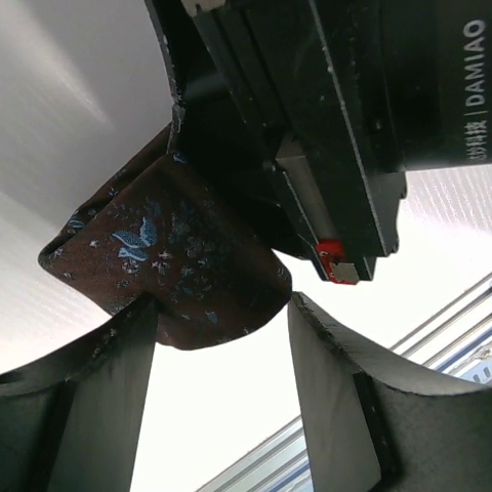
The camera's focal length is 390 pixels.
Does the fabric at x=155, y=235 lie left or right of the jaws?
left
